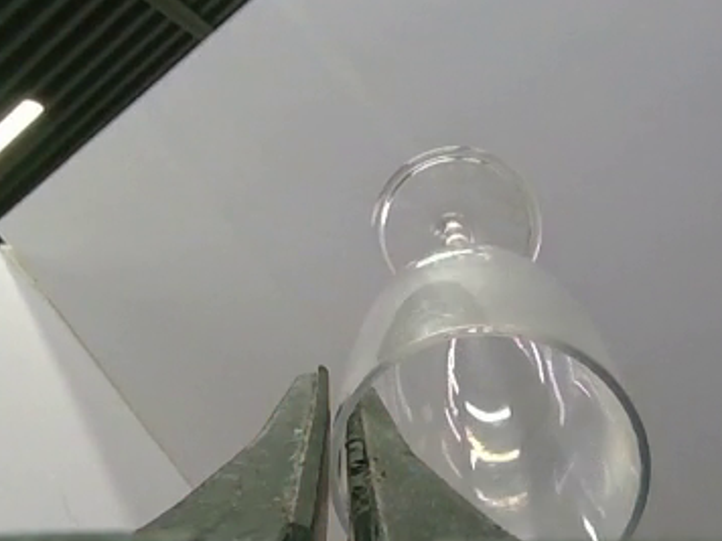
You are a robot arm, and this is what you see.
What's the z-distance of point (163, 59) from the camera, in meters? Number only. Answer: 3.418
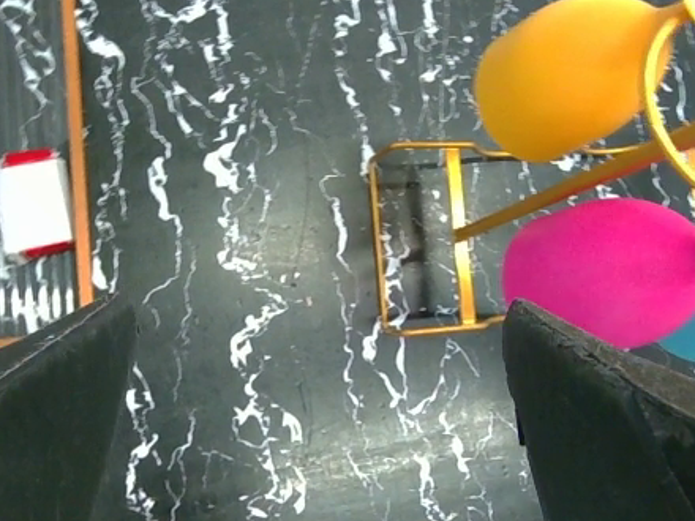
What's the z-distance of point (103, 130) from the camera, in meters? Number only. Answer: 0.490
